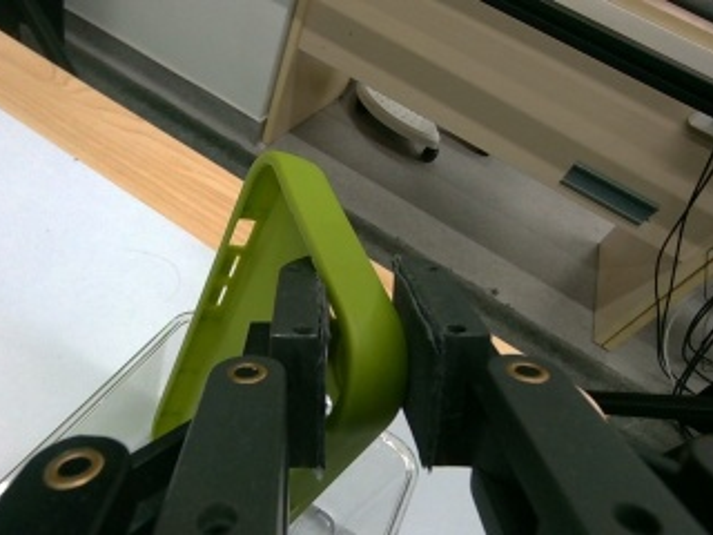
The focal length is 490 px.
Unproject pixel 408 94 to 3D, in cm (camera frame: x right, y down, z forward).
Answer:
(13.3, -44.9, 127.1)

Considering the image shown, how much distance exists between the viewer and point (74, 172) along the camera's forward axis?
11.71 inches

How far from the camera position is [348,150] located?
1702 millimetres

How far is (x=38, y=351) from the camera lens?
0.700 ft

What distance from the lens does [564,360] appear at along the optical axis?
136.5cm

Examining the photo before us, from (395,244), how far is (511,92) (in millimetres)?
506

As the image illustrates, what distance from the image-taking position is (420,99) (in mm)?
1263

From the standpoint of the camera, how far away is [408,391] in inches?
3.39

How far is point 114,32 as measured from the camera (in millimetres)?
1499

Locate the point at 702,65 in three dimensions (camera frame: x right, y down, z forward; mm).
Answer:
(641, -375, 953)

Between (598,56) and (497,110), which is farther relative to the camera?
(497,110)

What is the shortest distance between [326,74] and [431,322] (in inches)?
67.52

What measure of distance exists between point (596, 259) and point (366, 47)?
1.124 m

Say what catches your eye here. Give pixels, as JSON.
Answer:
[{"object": "case", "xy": [290, 224]}]

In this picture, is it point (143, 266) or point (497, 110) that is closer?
point (143, 266)

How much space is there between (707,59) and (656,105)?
0.133 meters

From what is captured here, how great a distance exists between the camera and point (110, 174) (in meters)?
0.339
